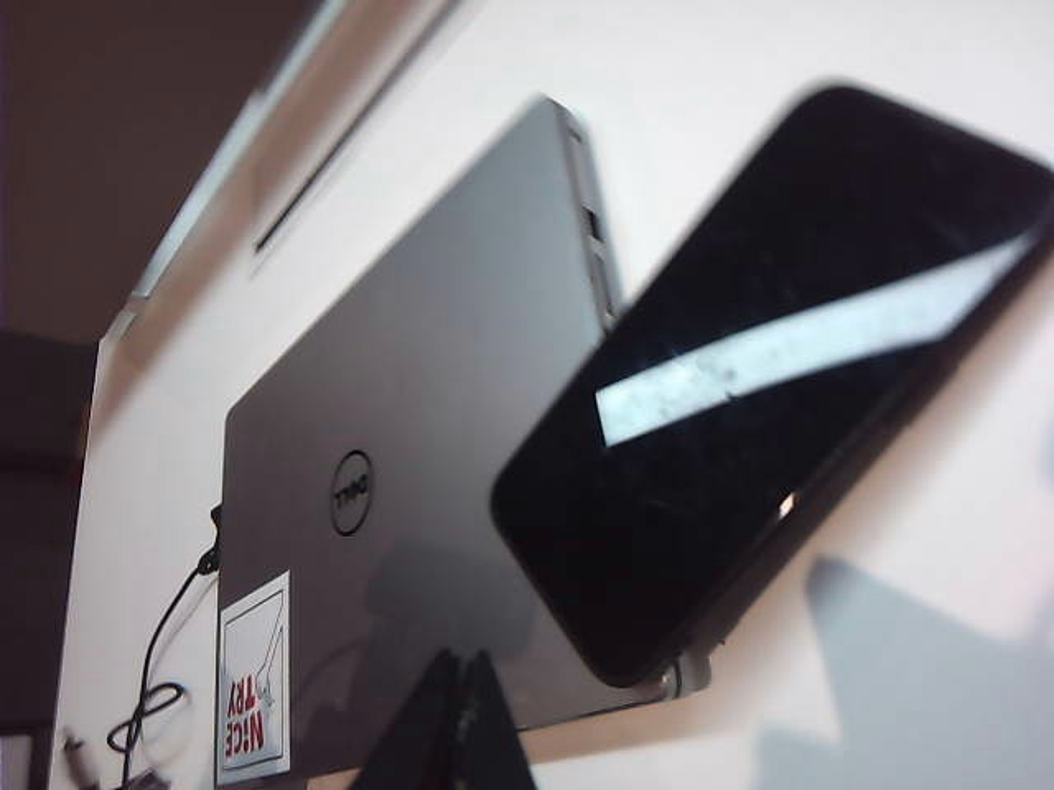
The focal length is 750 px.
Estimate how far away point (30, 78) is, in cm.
55.5
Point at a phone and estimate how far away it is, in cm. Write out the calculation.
Position in the image: (758, 379)
Opposite edges: (556, 618), (959, 132)
Apparent span = sqrt((959 - 556)^2 + (618 - 132)^2) = 631 px
Actual span ≈ 16.3 cm
Depth = focal length * actual span / apparent span = 750 * 16.3 / 631 = 19.4 cm
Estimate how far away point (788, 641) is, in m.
0.197
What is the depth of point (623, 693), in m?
0.210
